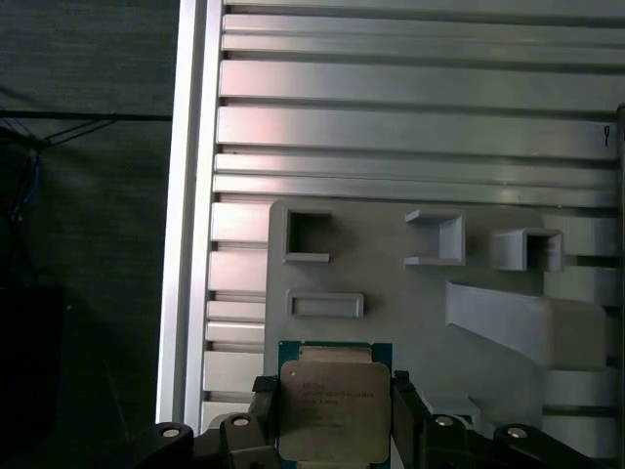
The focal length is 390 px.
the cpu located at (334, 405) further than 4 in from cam Yes
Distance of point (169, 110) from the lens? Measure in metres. 1.198 m, roughly.
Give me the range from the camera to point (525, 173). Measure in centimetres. I'd estimate 31.5 cm.
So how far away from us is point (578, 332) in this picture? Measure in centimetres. Around 16.3 cm.
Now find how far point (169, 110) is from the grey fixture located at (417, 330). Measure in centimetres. Close to 113.8 cm.
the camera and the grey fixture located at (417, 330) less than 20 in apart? Yes
